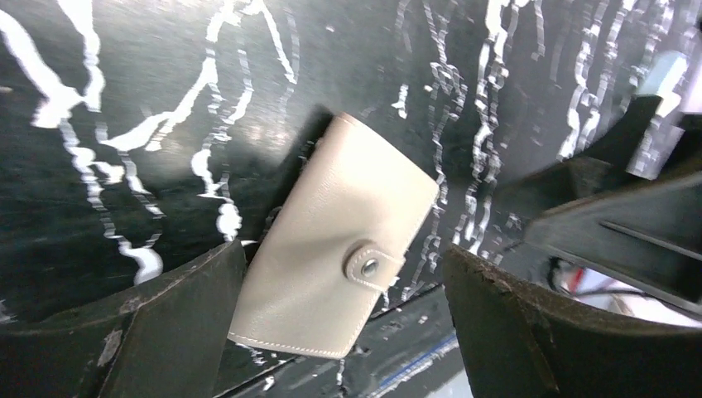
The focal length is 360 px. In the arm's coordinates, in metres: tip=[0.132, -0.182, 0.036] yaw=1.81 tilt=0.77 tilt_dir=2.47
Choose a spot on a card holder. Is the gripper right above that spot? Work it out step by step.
Card holder: at (328, 261)
Where the gripper would land: (328, 237)
Gap right in the image ≈ -0.001 m
Gap up in the image ≈ -0.012 m
Image right, in the arm's axes = (cos(yaw), sin(yaw)) = (cos(1.81), sin(1.81)) = (-0.237, 0.972)
Image up, in the arm's axes = (-sin(yaw), cos(yaw)) = (-0.972, -0.237)
Move = gap right × image right + gap up × image up = -0.001 × (-0.237, 0.972) + (-0.012) × (-0.972, -0.237) = (0.012, 0.002) m
Goal = tip + move = (0.132, -0.182) + (0.012, 0.002) = (0.144, -0.180) m
Distance to move = √(0.012² + 0.002²) = 0.012 m
Lined up (within 0.02 m)? 0.012 < 0.02, so yes
